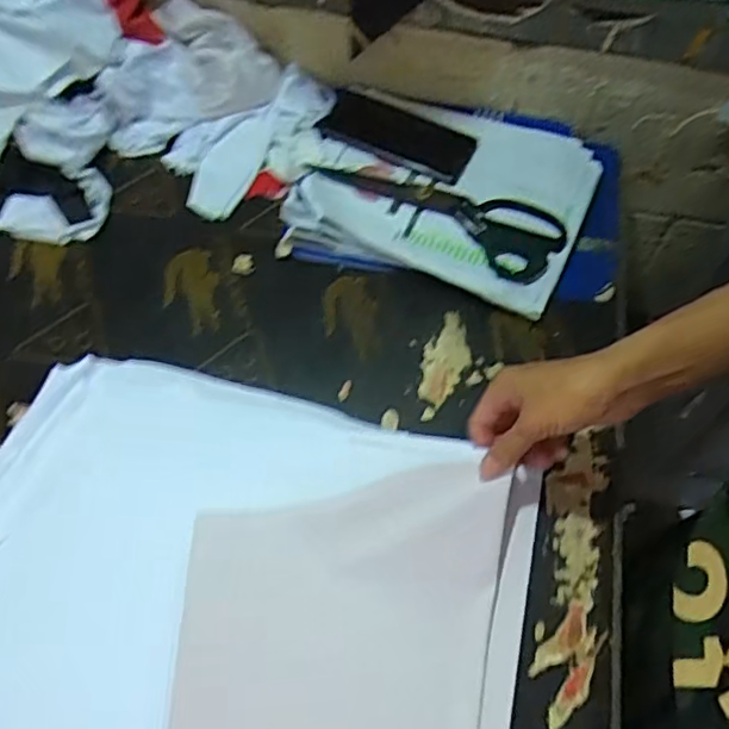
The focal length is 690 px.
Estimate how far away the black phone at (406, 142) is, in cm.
78.7
